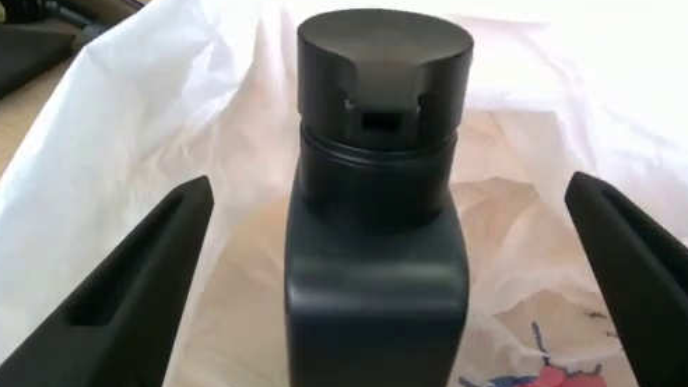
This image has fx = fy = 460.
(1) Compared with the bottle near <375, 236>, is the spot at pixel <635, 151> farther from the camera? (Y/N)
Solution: Y
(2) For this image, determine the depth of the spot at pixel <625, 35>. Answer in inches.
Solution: 5.5 in
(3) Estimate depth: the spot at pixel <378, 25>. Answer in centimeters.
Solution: 9.7 cm
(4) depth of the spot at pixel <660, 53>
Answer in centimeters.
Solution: 13.8 cm
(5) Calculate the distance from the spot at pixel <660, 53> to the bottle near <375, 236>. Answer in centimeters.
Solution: 11.0 cm
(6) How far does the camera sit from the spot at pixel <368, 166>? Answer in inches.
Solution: 3.6 in
